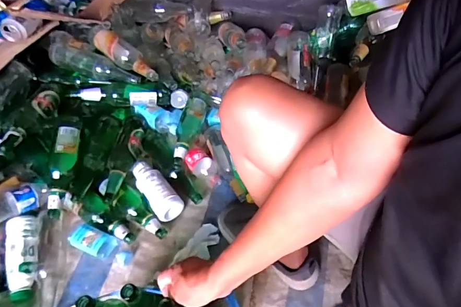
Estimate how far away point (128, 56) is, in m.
0.936
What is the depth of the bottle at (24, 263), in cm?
81.9
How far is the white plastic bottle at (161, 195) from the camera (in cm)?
92.2
